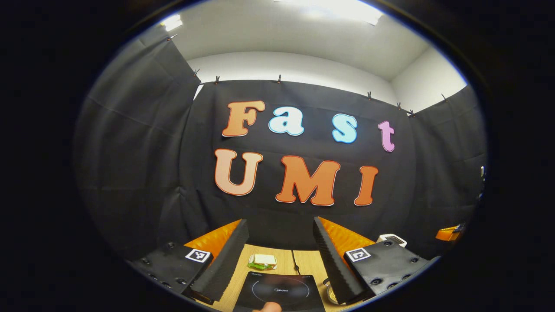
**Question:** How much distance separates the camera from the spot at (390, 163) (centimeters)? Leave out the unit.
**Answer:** 69.4

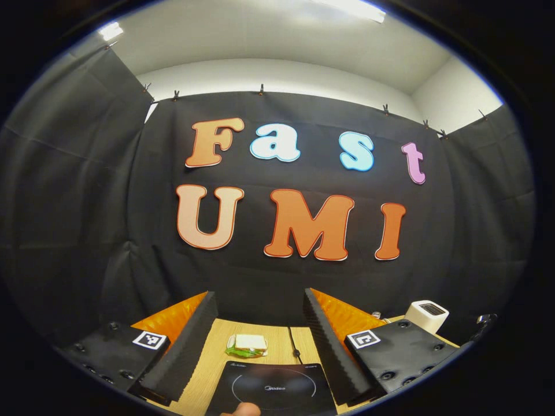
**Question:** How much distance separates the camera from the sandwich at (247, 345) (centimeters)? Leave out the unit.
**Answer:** 44.3

